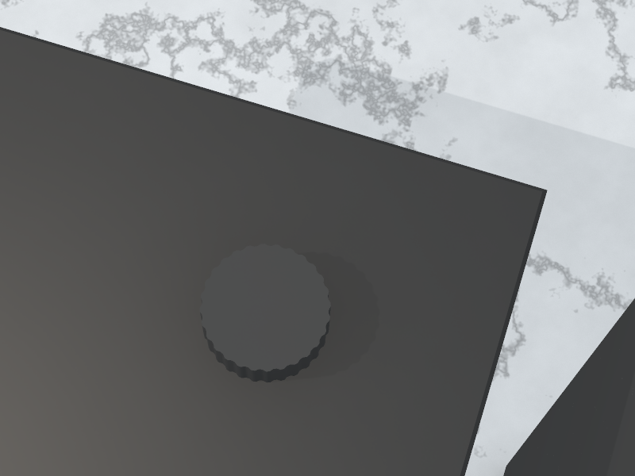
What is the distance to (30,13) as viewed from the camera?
1.680m

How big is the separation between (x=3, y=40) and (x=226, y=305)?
164mm

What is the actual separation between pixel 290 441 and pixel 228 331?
55 millimetres

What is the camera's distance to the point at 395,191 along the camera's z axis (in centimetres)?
83.6

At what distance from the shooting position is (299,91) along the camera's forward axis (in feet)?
5.461

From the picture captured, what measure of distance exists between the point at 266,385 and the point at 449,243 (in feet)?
0.331

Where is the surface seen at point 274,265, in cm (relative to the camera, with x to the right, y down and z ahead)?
(-1.8, 1.1, 80.1)

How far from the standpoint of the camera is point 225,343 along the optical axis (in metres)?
0.792

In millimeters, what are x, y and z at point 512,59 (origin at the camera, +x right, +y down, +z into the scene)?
(170, -157, 1675)

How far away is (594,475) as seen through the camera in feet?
3.075

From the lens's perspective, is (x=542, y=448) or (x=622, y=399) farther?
(x=542, y=448)

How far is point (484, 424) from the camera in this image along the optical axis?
159.1 centimetres

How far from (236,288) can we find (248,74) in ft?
2.903

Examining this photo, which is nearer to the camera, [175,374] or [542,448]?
[175,374]

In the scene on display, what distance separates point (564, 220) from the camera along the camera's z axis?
1.638 m

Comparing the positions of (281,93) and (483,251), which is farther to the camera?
(281,93)

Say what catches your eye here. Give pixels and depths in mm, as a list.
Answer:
- cap [265,312]: 796 mm

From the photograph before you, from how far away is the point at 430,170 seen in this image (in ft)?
2.751
